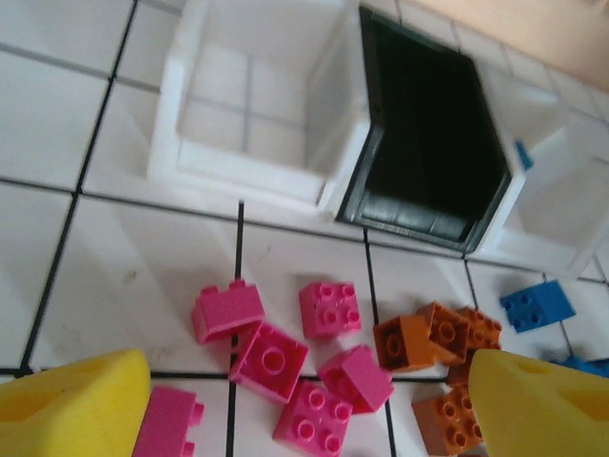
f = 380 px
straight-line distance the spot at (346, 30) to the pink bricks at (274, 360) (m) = 0.235
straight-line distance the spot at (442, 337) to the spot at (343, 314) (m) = 0.074
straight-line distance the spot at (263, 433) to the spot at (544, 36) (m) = 0.698
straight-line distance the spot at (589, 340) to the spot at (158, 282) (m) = 0.379
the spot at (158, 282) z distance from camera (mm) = 216
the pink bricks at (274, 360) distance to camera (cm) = 20.3
